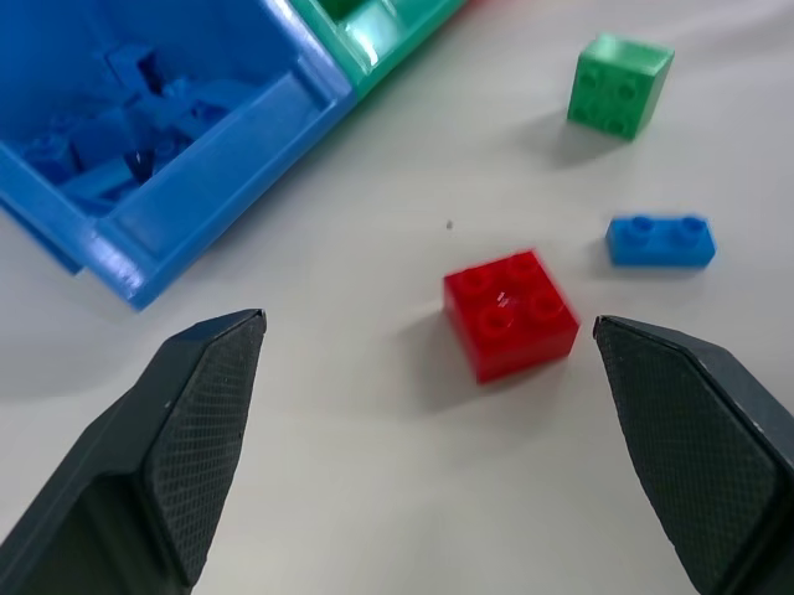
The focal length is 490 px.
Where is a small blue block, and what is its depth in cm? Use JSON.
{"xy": [640, 241], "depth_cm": 16.6}
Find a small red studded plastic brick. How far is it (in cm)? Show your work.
Location: (514, 322)
Opposite edges: (493, 261), (528, 367)
Size in the image = √((528 − 493)² + (367 − 261)²) = 112 px
Actual size ≈ 3.5 cm
Distance from the camera = focal length × actual size / size in the image = 490 × 3.5 / 112 = 15.3 cm
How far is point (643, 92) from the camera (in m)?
0.20
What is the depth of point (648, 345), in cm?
8.4
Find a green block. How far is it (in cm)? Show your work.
Location: (622, 73)
Opposite edges: (576, 74), (658, 97)
Size in the image = √((658 − 576)² + (97 − 74)²) = 85 px
Actual size ≈ 3.5 cm
Distance from the camera = focal length × actual size / size in the image = 490 × 3.5 / 85 = 20.2 cm
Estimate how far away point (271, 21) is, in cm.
18.8
